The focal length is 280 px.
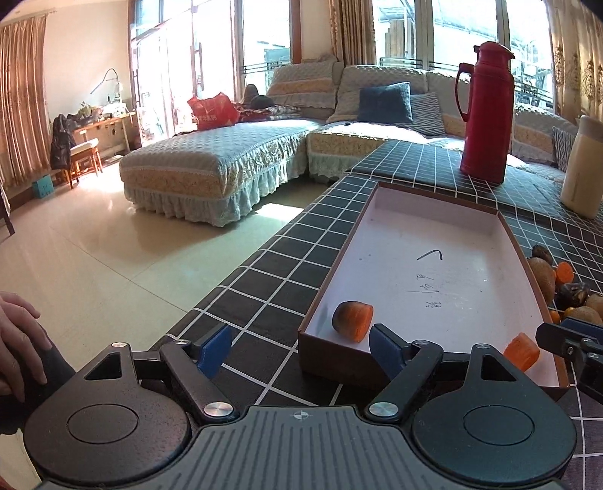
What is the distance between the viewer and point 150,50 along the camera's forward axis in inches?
105.56

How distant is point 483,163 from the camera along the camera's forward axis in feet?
1.940

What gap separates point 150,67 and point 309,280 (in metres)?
4.273

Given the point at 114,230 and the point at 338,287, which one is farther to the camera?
the point at 114,230

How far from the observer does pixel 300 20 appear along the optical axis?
6.848 ft

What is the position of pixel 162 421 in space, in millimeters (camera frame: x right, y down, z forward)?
(-32, 37, 52)

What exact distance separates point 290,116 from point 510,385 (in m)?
2.254

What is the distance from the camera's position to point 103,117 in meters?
3.083

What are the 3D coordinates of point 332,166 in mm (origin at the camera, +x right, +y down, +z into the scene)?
(192, -585, 1664)

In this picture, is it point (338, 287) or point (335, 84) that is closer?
point (338, 287)

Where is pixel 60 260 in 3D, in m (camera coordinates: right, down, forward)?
(-1.431, -0.007, 1.210)

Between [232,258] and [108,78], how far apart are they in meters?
4.253

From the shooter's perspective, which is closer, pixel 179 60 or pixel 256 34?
pixel 256 34

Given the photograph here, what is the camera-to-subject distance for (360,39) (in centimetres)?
191.0

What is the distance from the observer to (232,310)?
25.5cm

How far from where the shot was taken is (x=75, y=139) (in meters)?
2.685

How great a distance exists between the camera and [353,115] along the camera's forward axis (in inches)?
75.92

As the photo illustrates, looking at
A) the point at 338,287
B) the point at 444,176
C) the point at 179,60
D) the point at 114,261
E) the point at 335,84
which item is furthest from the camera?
the point at 179,60

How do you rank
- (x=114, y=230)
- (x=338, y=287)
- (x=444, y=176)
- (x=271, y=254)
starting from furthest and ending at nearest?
(x=114, y=230), (x=444, y=176), (x=271, y=254), (x=338, y=287)

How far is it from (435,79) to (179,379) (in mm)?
2396

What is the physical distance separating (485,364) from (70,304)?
1.374 metres

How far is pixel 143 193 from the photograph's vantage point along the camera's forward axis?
1532 millimetres

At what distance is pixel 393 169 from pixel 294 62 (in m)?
2.563
